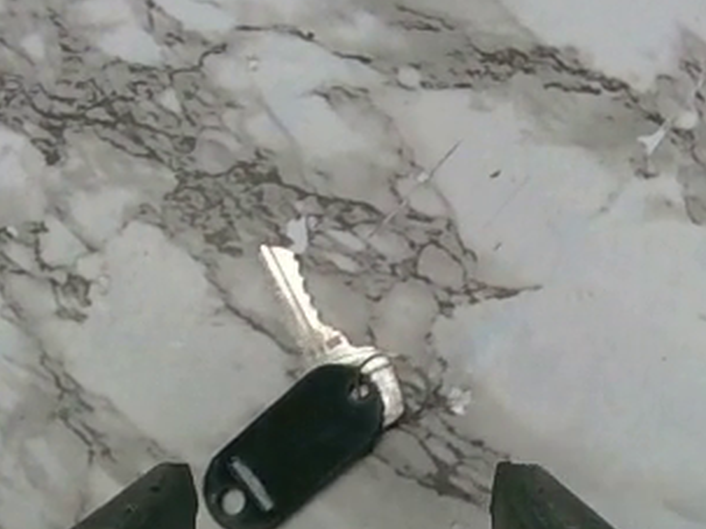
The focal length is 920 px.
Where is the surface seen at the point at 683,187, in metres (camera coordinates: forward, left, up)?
(0.211, -0.076, 0.017)

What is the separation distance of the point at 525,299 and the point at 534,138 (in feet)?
0.13

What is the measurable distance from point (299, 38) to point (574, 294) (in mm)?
93

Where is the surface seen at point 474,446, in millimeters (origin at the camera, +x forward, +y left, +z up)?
(205, -28, -41)

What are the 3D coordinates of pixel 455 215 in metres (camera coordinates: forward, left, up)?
(0.219, -0.024, 0.011)

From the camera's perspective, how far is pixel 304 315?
21.9cm

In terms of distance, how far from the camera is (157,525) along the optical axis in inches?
4.78

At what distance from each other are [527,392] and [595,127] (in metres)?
0.07

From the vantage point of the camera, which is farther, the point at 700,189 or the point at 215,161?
the point at 215,161

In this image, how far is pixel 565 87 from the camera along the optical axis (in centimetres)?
22.2

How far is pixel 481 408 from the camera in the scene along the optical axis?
206mm

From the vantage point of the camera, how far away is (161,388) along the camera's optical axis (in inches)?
8.66

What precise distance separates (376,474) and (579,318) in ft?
0.19

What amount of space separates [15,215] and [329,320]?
0.283 ft

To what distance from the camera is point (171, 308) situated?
0.737 feet

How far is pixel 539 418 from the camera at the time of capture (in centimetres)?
20.4

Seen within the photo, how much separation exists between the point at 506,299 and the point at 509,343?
1.0 centimetres

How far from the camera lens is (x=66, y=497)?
0.714 feet

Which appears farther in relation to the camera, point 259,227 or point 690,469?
point 259,227

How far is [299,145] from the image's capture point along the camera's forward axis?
229 millimetres
